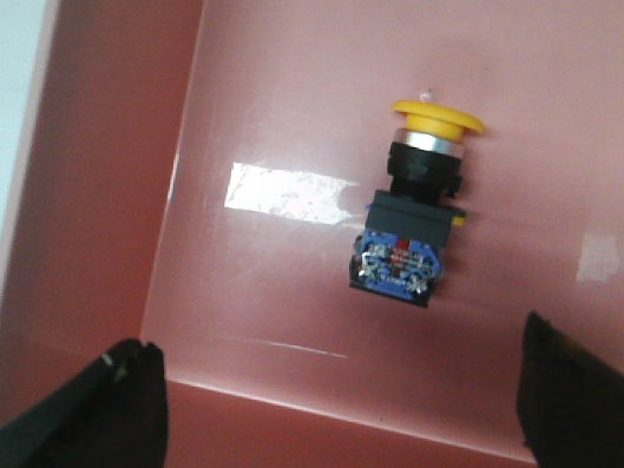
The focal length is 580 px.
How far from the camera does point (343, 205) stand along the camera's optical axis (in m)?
0.26

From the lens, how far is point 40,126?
6.86 inches

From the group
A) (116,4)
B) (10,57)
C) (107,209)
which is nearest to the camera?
(116,4)

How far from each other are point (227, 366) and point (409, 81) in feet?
0.49

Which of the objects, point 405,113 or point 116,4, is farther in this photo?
point 405,113

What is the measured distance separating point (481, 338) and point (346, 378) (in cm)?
6.2

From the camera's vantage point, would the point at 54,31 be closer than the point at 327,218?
Yes

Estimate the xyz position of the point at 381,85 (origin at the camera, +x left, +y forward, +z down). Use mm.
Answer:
(-31, 257, -66)

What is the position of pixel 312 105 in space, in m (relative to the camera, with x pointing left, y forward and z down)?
(0.000, 0.260, -0.058)

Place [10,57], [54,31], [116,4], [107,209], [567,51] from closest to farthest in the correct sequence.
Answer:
[54,31]
[116,4]
[107,209]
[567,51]
[10,57]

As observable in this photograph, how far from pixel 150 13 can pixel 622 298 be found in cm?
22.5

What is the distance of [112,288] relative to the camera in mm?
236

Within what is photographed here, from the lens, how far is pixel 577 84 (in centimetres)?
24.7

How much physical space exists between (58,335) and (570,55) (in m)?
0.23

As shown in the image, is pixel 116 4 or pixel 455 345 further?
pixel 455 345

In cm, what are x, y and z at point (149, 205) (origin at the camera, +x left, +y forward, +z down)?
(7.0, 25.3, -1.2)

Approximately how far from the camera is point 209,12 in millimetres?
264

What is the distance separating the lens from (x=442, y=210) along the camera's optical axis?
0.23m

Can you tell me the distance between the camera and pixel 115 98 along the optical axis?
21.0 centimetres

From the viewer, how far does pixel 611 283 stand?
0.25 meters

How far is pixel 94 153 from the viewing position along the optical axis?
20.5 cm

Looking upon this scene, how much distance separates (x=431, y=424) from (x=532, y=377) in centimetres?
15.7

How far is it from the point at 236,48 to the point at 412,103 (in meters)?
0.09
